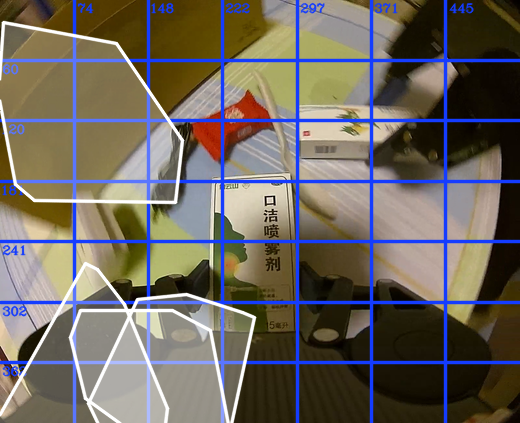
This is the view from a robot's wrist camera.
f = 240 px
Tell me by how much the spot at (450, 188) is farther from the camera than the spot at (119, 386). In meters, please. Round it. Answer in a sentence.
From the camera, the spot at (450, 188) is more distant than the spot at (119, 386) by 0.14 metres.
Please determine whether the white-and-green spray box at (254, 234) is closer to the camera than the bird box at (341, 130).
Yes
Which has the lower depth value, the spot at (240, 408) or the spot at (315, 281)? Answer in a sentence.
Of the spot at (240, 408) and the spot at (315, 281), the lower depth value goes to the spot at (240, 408).
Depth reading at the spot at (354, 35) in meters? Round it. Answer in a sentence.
In camera coordinates, the spot at (354, 35) has a depth of 0.25 metres.
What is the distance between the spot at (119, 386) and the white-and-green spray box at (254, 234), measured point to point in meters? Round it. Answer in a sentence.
distance from the spot at (119, 386) to the white-and-green spray box at (254, 234) is roughly 0.12 metres
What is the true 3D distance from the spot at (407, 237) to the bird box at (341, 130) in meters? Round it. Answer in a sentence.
distance from the spot at (407, 237) to the bird box at (341, 130) is roughly 0.10 metres
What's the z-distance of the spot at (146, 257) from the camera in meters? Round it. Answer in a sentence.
From the lens, the spot at (146, 257) is about 0.18 metres away.
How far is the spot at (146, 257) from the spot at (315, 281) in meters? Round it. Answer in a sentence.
The direct distance between the spot at (146, 257) and the spot at (315, 281) works out to 0.13 metres.
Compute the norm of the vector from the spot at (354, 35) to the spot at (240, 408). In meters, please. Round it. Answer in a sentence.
The distance separating the spot at (354, 35) and the spot at (240, 408) is roughly 0.37 metres.
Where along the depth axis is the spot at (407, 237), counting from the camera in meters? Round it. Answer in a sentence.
The distance between the lens and the spot at (407, 237) is 0.17 metres.
